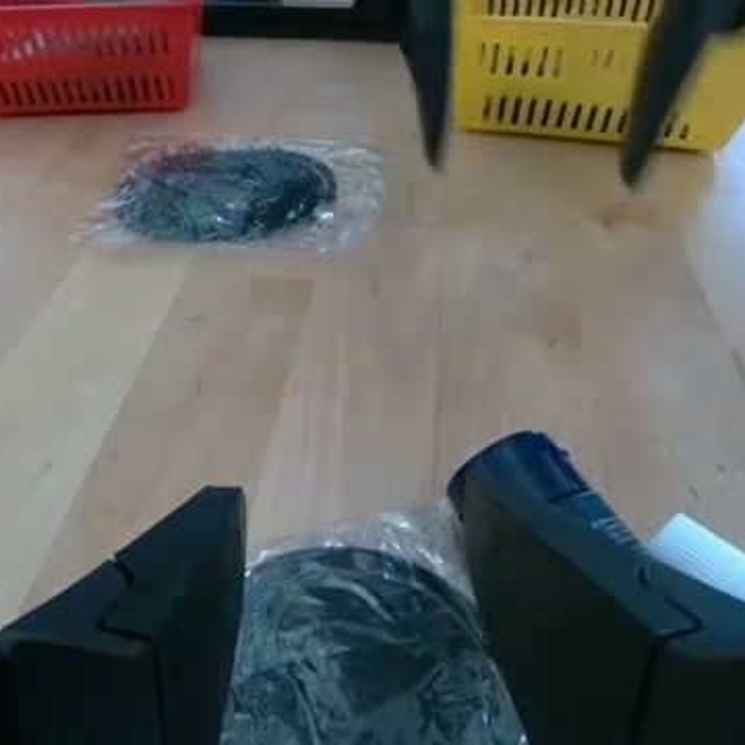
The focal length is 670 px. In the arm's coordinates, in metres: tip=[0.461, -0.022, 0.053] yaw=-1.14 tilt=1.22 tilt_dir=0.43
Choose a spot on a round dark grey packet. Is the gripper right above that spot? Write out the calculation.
Round dark grey packet: at (344, 619)
Where the gripper would land: (336, 653)
Error right in the image ≈ 0.002 m
Error up in the image ≈ 0.008 m
Image right, in the arm's axes = (cos(yaw), sin(yaw)) = (cos(-1.14), sin(-1.14)) = (0.418, -0.909)
Image up, in the arm's axes = (-sin(yaw), cos(yaw)) = (0.909, 0.418)
Move = error right × image right + error up × image up = 0.002 × (0.418, -0.909) + 0.008 × (0.909, 0.418) = (0.008, 0.002) m
Goal = tip + move = (0.461, -0.022) + (0.008, 0.002) = (0.469, -0.020) m
Distance to move = √(0.008² + 0.002²) = 0.008 m
Lined up (within 0.02 m)? 0.008 < 0.02, so yes
